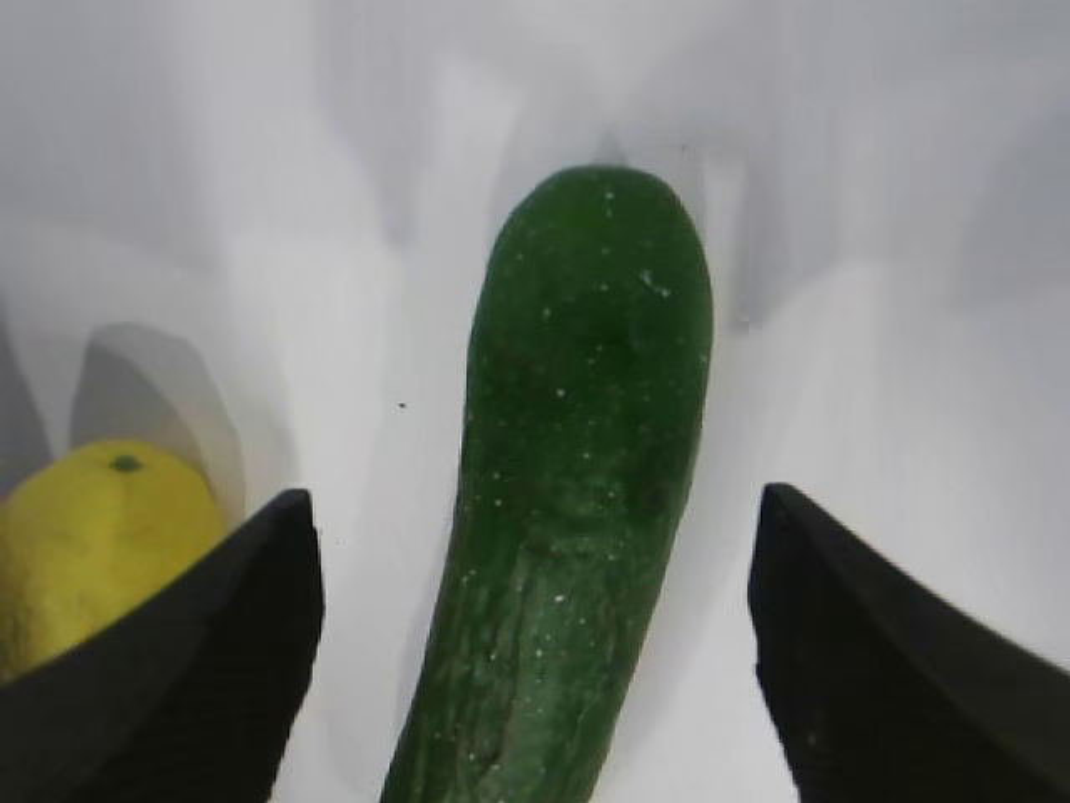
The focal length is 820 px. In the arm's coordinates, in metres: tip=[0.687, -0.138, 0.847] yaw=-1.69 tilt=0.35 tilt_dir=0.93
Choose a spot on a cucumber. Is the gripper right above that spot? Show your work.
Cucumber: at (577, 502)
Spot straight below the gripper: (557, 502)
Gap right in the image ≈ 0.003 m
Gap up in the image ≈ 0.000 m
Image right, in the arm's axes = (cos(yaw), sin(yaw)) = (cos(-1.69), sin(-1.69)) = (-0.119, -0.993)
Image up, in the arm's axes = (-sin(yaw), cos(yaw)) = (0.993, -0.119)
Move = gap right × image right + gap up × image up = 0.003 × (-0.119, -0.993) + 0.000 × (0.993, -0.119) = (0.000, -0.003) m
Goal = tip + move = (0.687, -0.138) + (0.000, -0.003) = (0.687, -0.141) m
Length of the move = √(0.000² + (-0.003)²) = 0.003 m
Lined up (within 0.02 m)? 0.003 < 0.02, so yes
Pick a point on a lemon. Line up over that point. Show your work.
Lemon: at (92, 544)
Spot straight below the gripper: (557, 502)
Gap right in the image ≈ -0.097 m
Gap up in the image ≈ -0.020 m
Image right, in the arm's axes = (cos(yaw), sin(yaw)) = (cos(-1.69), sin(-1.69)) = (-0.119, -0.993)
Image up, in the arm's axes = (-sin(yaw), cos(yaw)) = (0.993, -0.119)
Move = gap right × image right + gap up × image up = -0.097 × (-0.119, -0.993) + (-0.020) × (0.993, -0.119) = (-0.008, 0.099) m
Goal = tip + move = (0.687, -0.138) + (-0.008, 0.099) = (0.679, -0.039) m
Length of the move = √((-0.008)² + 0.099²) = 0.099 m
Lined up before the move (within 0.02 m)? 0.099 ≥ 0.02, so no
